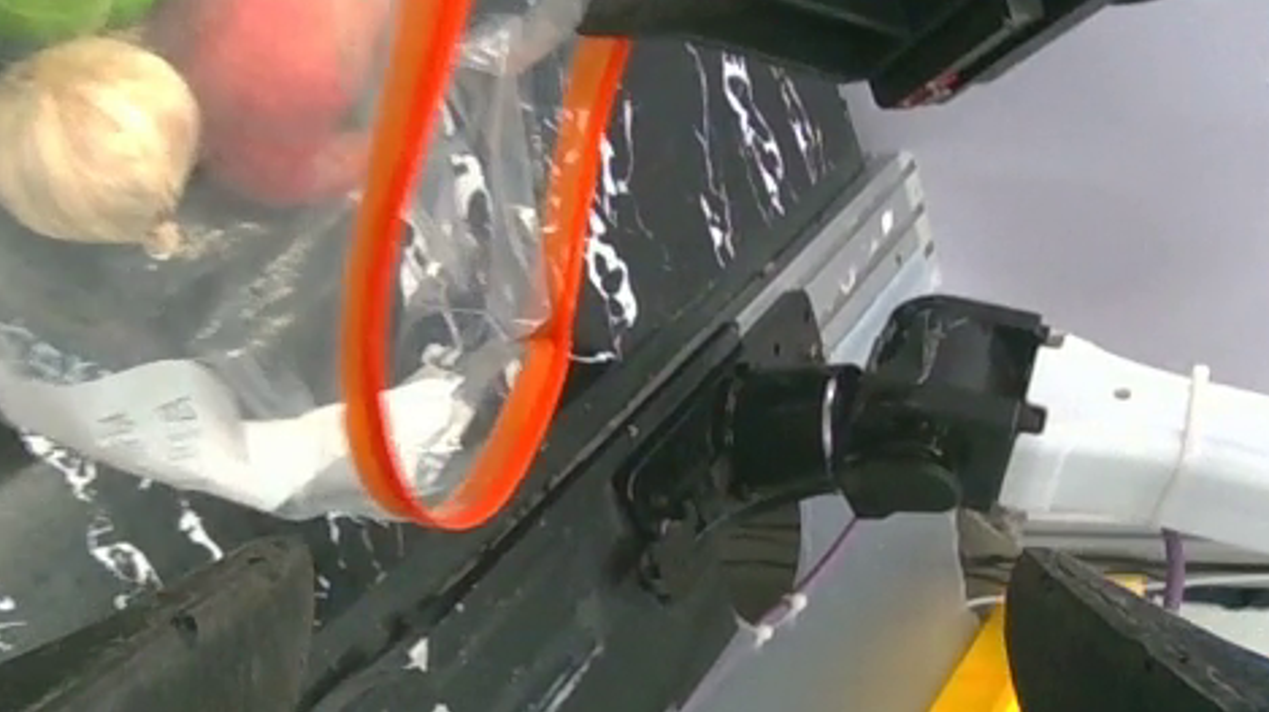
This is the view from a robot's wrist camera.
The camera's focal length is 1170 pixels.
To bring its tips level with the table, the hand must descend 21.0 cm.
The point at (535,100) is 11.7 cm above the table.
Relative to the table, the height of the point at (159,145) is 6.6 cm.
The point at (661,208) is 0.0 cm above the table.
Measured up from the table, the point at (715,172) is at 0.0 cm.
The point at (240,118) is 5.9 cm above the table.
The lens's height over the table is 29.5 cm.
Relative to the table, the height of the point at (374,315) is 16.2 cm.
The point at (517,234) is 10.6 cm above the table.
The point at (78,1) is 6.0 cm above the table.
